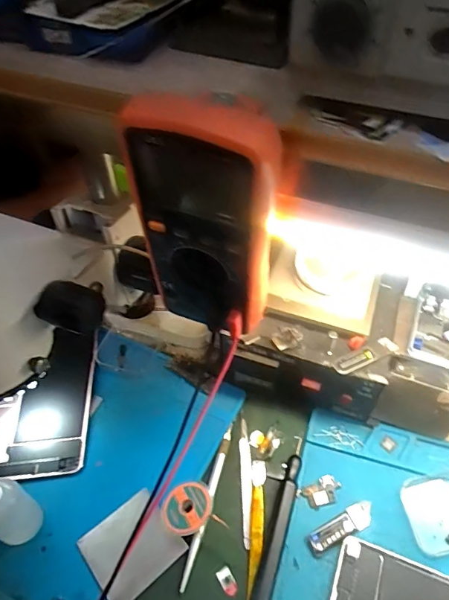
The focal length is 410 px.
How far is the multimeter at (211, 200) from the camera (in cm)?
27.9
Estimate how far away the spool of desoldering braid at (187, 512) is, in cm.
36.9
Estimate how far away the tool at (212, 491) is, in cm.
37.9
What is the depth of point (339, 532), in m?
0.368
